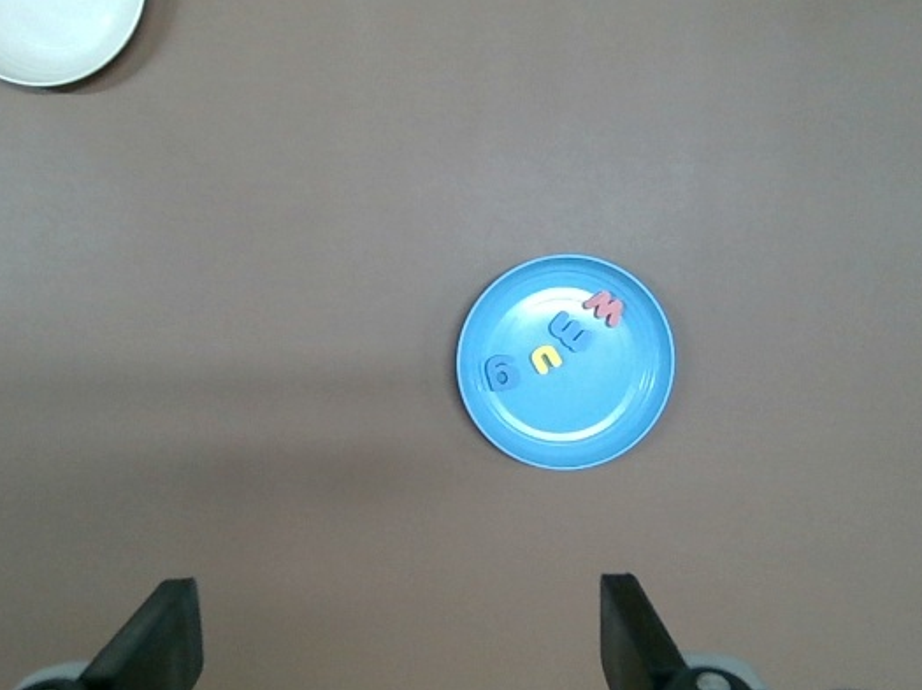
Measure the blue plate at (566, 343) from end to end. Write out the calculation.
Actual size ≈ 19.5 cm
Opposite edges: (470, 410), (663, 314)
Size in the image = √((663 − 470)² + (410 − 314)²) = 216 px
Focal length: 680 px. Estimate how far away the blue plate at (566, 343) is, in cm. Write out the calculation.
Distance from the camera = focal length × actual size ÷ size in the image = 680 × 19.5 ÷ 216 = 61.4 cm
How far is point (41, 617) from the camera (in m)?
0.667
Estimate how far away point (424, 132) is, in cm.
62.3
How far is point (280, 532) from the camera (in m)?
0.656
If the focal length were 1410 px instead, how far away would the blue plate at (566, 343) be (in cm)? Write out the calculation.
Distance from the camera = focal length × actual size ÷ size in the image = 1410 × 19.5 ÷ 216 = 127.3 cm
